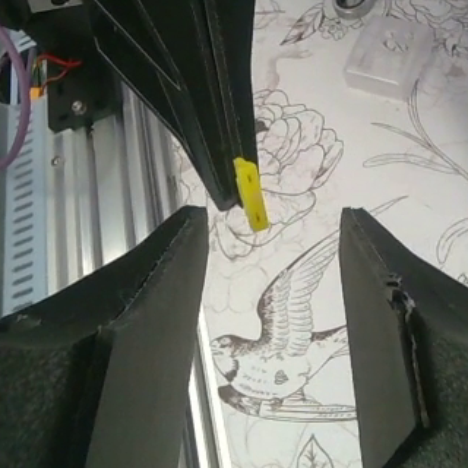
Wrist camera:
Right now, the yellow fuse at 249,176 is 0.019 metres from the gripper tips.
